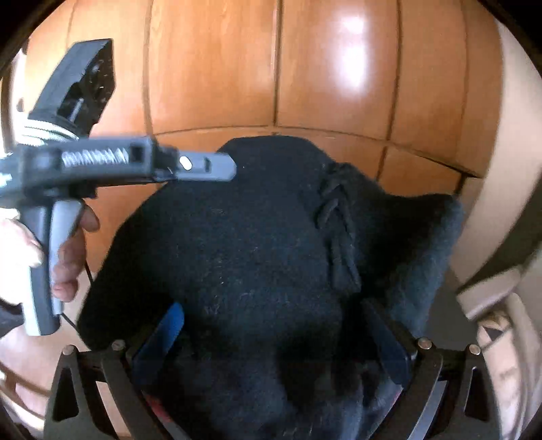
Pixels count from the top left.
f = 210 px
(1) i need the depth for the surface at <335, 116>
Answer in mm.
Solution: 514 mm, roughly.
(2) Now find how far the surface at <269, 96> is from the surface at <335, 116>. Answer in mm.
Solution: Roughly 199 mm.
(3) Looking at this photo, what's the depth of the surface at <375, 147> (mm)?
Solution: I'd say 560 mm.
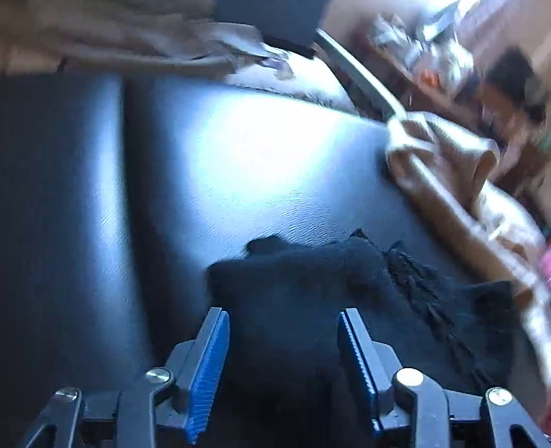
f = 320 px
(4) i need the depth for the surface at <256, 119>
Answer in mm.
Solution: 355 mm, roughly.
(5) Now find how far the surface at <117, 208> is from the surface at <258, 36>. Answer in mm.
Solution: Roughly 654 mm.
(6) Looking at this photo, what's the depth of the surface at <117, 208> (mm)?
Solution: I'd say 205 mm.
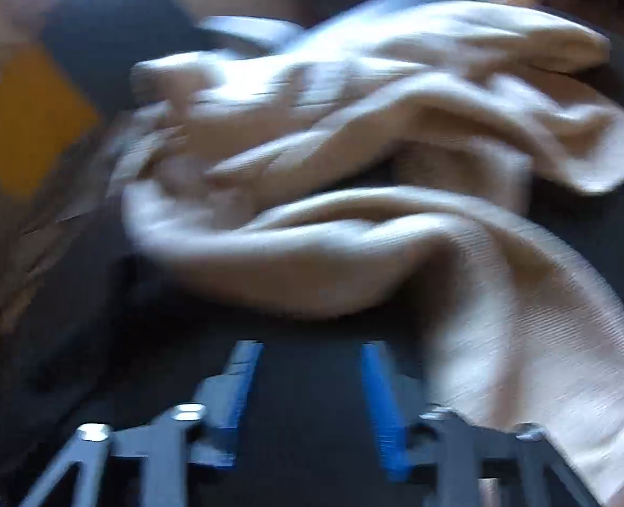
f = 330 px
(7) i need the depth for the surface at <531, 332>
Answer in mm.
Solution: 121 mm, roughly.
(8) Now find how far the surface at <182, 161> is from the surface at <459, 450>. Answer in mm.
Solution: Roughly 260 mm.
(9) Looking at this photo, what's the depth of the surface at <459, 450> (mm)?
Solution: I'd say 60 mm.
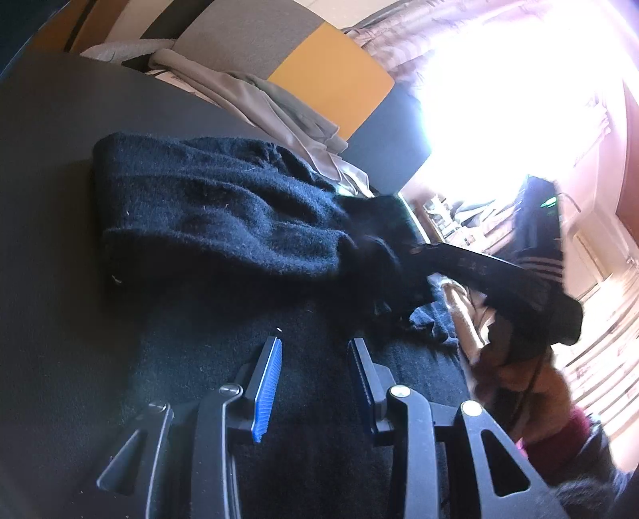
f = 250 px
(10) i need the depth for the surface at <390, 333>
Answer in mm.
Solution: 215 mm, roughly.
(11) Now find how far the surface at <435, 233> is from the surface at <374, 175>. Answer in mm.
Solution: Roughly 566 mm.
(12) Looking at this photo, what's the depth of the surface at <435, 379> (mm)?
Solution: I'd say 233 mm.
